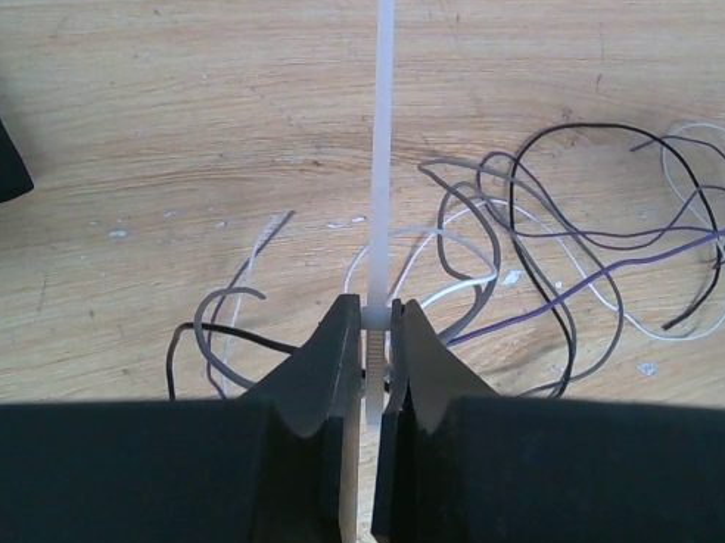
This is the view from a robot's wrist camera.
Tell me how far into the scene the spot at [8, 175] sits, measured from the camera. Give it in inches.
That's 10.6 in.
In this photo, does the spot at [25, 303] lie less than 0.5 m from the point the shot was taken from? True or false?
True
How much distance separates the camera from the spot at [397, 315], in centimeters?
The depth is 13.1 cm.
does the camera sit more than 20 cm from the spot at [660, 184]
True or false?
True
